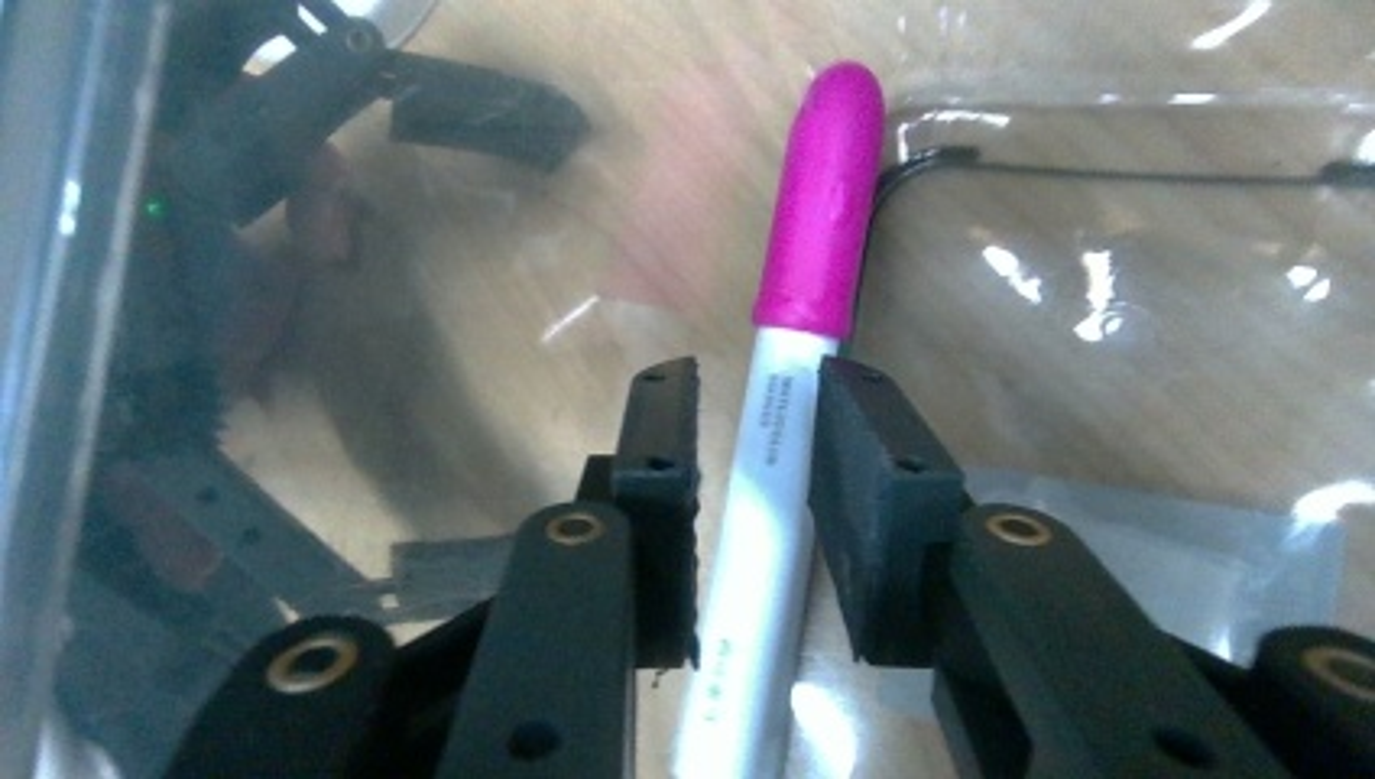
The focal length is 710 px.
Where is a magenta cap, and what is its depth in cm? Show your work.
Pixel: (809, 284)
Endpoints: (800, 329), (846, 64)
Size in the image = √((846 - 800)² + (329 - 64)²) = 269 px
Physical size ≈ 5.3 cm
Depth = focal length · physical size / size in the image = 710 · 5.3 / 269 = 14.0 cm
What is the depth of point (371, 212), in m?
0.196
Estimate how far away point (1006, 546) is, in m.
0.069
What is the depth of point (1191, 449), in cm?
13.1
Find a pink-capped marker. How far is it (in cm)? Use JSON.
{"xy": [731, 731], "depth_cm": 12.4}
